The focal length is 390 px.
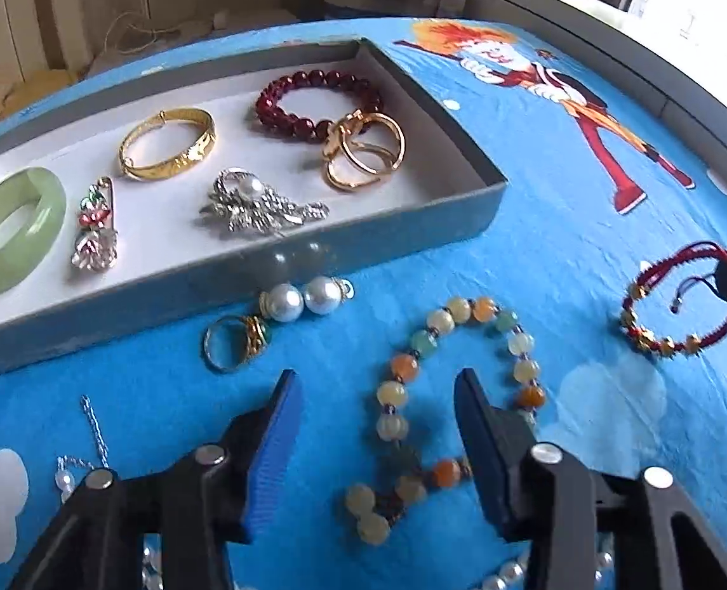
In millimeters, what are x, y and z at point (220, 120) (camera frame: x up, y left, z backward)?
(105, 88, -211)

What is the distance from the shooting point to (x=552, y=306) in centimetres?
15.8

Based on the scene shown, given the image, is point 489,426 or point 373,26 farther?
point 373,26

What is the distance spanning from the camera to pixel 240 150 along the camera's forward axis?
0.20 metres

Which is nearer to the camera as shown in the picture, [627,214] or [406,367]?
[406,367]

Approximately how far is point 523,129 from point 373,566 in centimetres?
26.7

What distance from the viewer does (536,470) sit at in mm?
70

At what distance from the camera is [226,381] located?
0.13 metres

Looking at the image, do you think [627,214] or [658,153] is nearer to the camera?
[627,214]

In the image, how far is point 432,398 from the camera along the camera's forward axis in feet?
0.43

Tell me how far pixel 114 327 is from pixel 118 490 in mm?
78

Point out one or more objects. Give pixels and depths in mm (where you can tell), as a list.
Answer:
- tray (464, 222): 161 mm
- red bracelet (677, 305)
- bead bracelet (445, 400)

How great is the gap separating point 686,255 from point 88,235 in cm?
25.0

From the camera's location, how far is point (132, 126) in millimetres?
207

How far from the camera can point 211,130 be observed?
0.19 meters

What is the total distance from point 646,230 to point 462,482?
193mm

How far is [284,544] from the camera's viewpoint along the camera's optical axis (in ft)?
0.33

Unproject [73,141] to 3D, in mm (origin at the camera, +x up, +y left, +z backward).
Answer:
(101, 198, -195)
